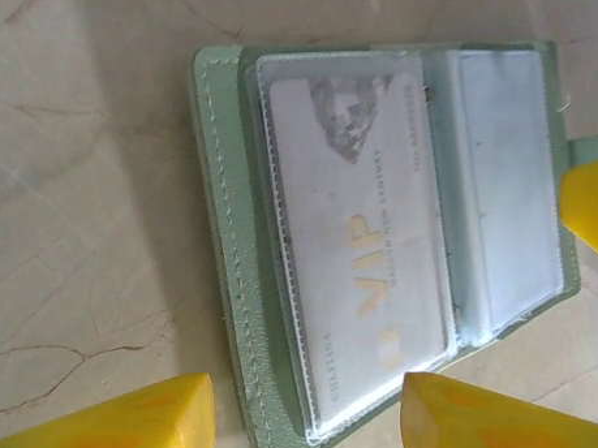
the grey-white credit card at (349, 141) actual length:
8.8cm
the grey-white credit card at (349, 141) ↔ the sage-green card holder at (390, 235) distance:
2.9cm
